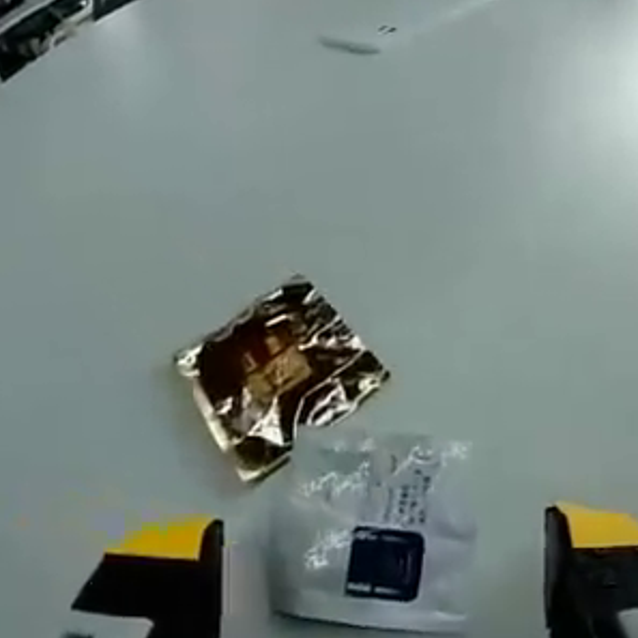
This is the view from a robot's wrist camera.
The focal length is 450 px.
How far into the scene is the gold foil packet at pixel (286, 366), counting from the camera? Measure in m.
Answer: around 0.162 meters
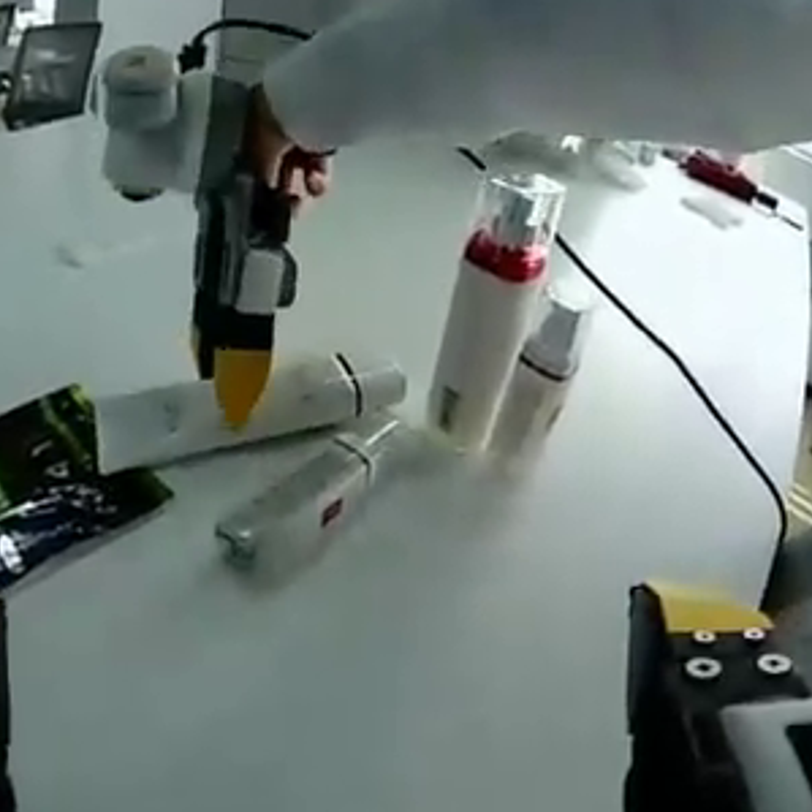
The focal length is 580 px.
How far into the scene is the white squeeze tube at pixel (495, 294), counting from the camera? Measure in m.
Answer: around 0.281 meters
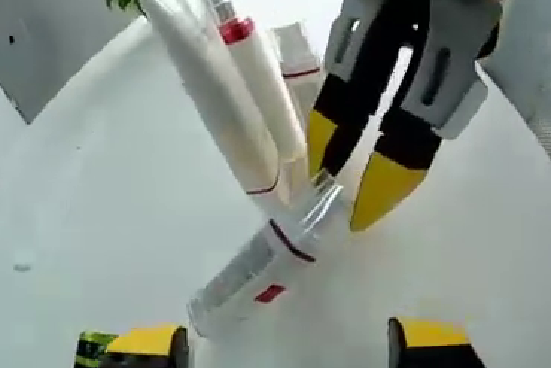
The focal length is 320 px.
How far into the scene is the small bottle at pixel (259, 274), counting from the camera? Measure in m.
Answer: around 0.161 meters
